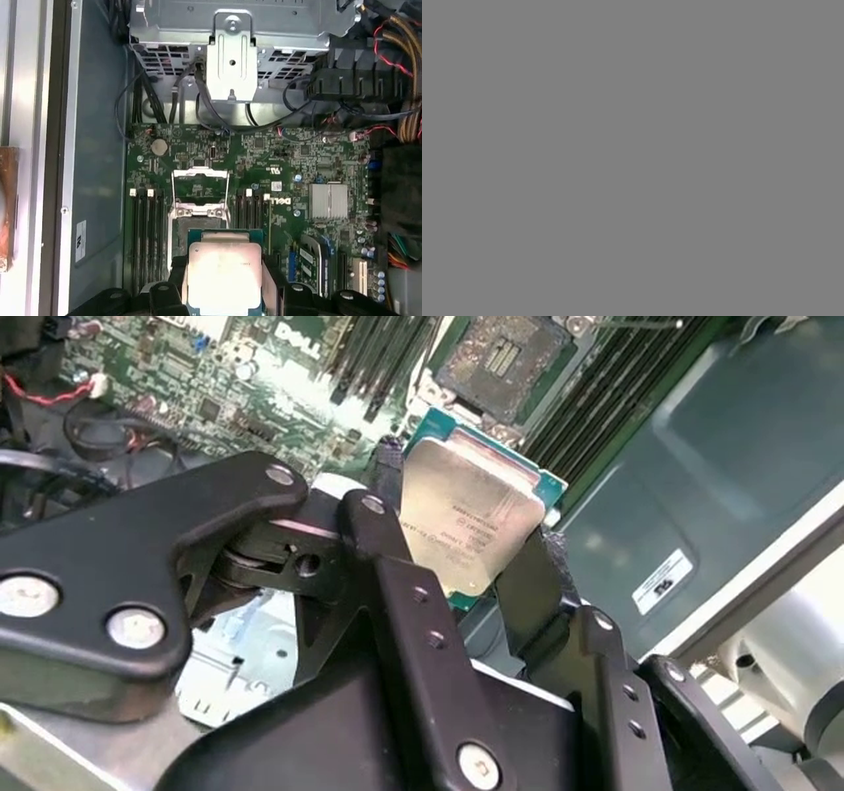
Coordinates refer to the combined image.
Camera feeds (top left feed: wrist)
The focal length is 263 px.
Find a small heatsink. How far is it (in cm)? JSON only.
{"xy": [327, 200], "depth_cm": 31.6}
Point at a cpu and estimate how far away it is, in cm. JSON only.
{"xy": [225, 270], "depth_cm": 14.9}
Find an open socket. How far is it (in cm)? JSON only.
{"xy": [200, 191], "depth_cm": 32.1}
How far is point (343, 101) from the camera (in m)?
0.275
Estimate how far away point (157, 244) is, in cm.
31.4
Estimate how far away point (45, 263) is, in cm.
16.6
